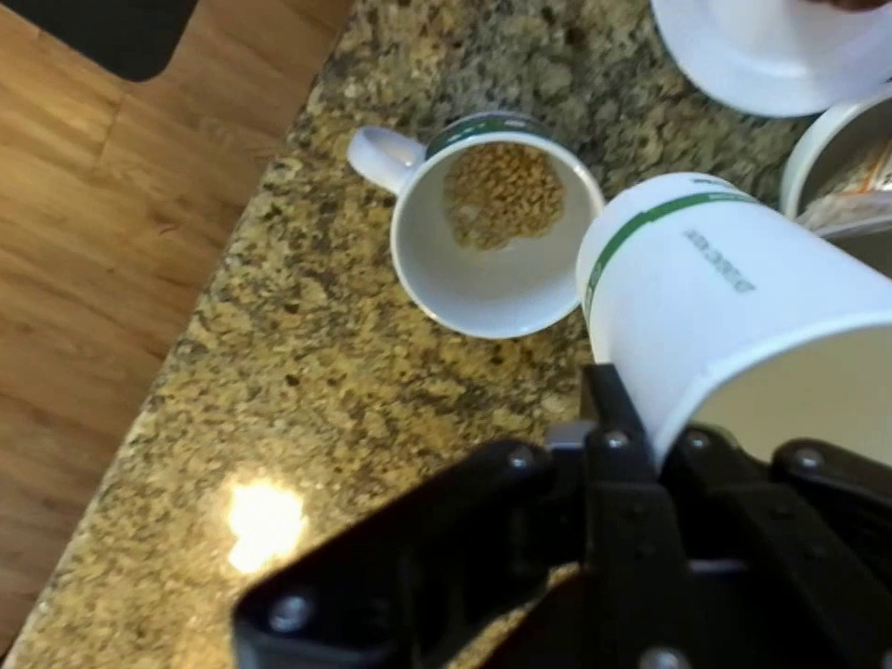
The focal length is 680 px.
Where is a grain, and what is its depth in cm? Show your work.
Pixel: (504, 187)
Edges: (445, 208), (557, 177)
Span in the image = √((557 - 445)² + (208 - 177)²) = 116 px
Real span ≈ 7.5 cm
Depth = focal length · real span / span in the image = 680 · 7.5 / 116 = 44.0 cm
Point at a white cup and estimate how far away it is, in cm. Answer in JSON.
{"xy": [767, 342], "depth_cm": 12.4}
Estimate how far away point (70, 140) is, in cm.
137.2
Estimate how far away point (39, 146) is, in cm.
137.9
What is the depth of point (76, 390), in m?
1.714
